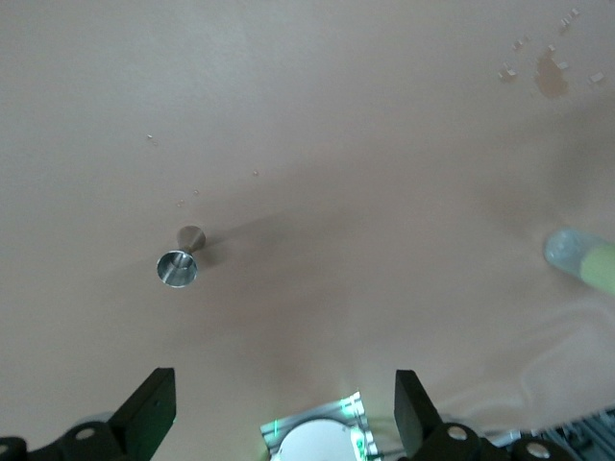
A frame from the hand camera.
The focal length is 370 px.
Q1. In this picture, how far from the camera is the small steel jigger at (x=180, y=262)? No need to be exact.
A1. 18 inches

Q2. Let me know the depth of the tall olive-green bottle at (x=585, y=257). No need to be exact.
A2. 23 inches

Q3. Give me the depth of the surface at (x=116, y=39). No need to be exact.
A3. 18 inches

